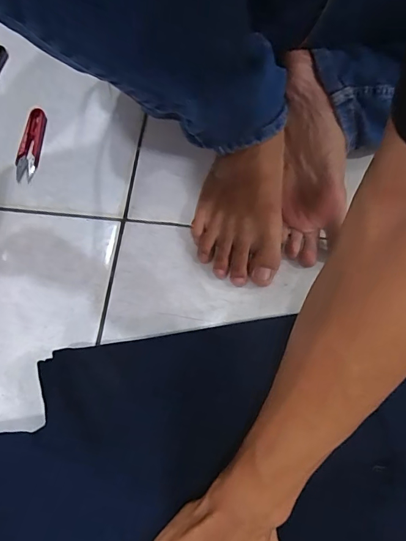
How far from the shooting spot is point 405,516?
0.29 metres

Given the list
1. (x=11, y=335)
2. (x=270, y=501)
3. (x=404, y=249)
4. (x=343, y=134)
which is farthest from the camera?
(x=343, y=134)

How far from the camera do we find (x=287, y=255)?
45.4 cm

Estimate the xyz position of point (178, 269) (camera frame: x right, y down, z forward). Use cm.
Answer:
(-2.6, 0.1, 44.2)

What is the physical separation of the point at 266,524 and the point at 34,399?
0.24 metres

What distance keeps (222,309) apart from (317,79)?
261mm

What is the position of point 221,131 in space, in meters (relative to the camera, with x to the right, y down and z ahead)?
(0.017, -0.126, 0.392)

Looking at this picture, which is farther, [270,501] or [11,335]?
[11,335]

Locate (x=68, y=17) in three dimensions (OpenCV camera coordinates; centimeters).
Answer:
(-6.6, -12.3, 21.9)

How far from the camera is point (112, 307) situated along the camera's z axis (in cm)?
42.3

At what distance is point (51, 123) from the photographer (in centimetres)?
53.3

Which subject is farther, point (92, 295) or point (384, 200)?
point (92, 295)

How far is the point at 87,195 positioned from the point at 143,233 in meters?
0.09

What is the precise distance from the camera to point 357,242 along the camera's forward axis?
235 mm

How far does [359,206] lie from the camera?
0.23 meters

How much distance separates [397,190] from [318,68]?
0.30 meters

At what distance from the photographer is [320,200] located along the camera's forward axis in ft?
1.42

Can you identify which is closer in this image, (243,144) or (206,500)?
(206,500)

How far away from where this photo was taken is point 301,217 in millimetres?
443

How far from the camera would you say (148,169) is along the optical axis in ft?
1.62

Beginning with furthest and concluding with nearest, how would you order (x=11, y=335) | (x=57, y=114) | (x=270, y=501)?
(x=57, y=114)
(x=11, y=335)
(x=270, y=501)

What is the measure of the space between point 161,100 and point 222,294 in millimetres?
194

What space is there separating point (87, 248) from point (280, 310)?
0.726ft
